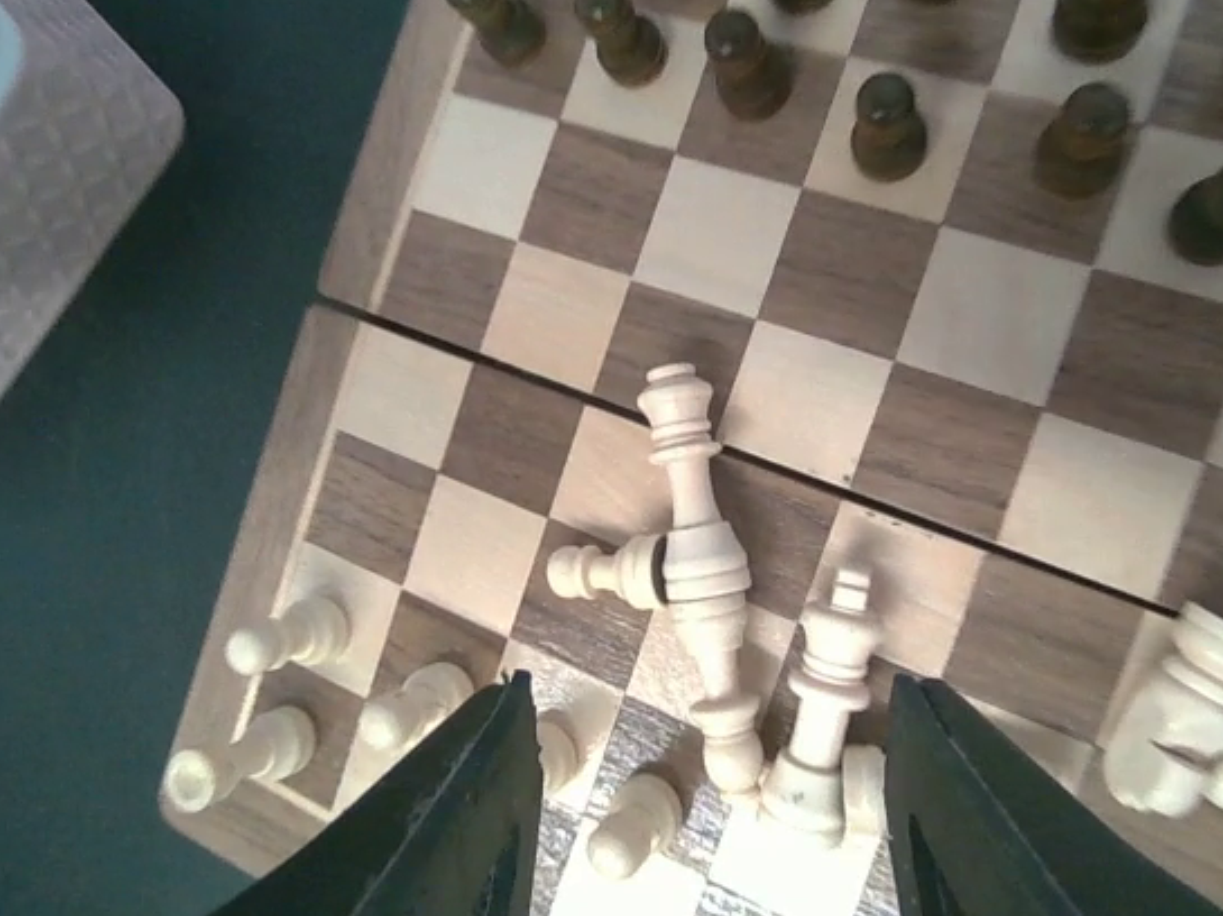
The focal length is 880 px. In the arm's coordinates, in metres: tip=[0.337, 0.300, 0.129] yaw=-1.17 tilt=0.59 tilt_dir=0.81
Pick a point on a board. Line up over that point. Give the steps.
Board: at (1067, 434)
Where the gripper would land: (811, 623)
Gap right in the image ≈ 0.048 m
Gap up in the image ≈ 0.036 m
Image right, in the arm's axes = (cos(yaw), sin(yaw)) = (cos(-1.17), sin(-1.17)) = (0.390, -0.921)
Image up, in the arm's axes = (-sin(yaw), cos(yaw)) = (0.921, 0.390)
Move = gap right × image right + gap up × image up = 0.048 × (0.390, -0.921) + 0.036 × (0.921, 0.390) = (0.052, -0.030) m
Goal = tip + move = (0.337, 0.300) + (0.052, -0.030) = (0.389, 0.270) m
Distance to move = √(0.052² + (-0.030)²) = 0.060 m
Already lined up (within 0.02 m)? 0.060 ≥ 0.02, so no
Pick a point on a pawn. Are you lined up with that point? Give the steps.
Pawn: at (629, 37)
Where the gripper would land: (811, 623)
Gap right in the image ≈ -0.037 m
Gap up in the image ≈ 0.122 m
Image right, in the arm's axes = (cos(yaw), sin(yaw)) = (cos(-1.17), sin(-1.17)) = (0.390, -0.921)
Image up, in the arm's axes = (-sin(yaw), cos(yaw)) = (0.921, 0.390)
Move = gap right × image right + gap up × image up = -0.037 × (0.390, -0.921) + 0.122 × (0.921, 0.390) = (0.098, 0.082) m
Goal = tip + move = (0.337, 0.300) + (0.098, 0.082) = (0.435, 0.382) m
Distance to move = √(0.098² + 0.082²) = 0.128 m
Lined up (within 0.02 m)? 0.128 ≥ 0.02, so no
